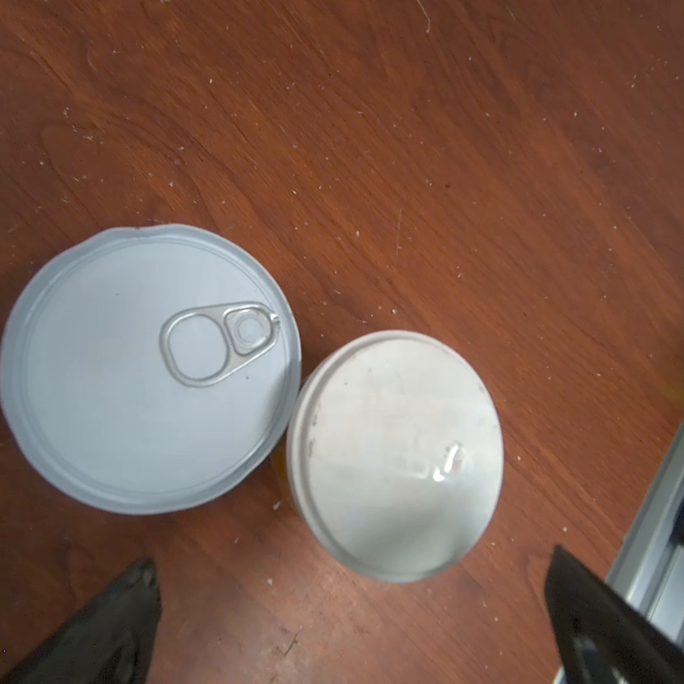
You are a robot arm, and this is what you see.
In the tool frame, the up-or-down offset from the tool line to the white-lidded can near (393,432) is 0.02 m up.
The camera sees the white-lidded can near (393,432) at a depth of 0.11 m.
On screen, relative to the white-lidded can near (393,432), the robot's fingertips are lower.
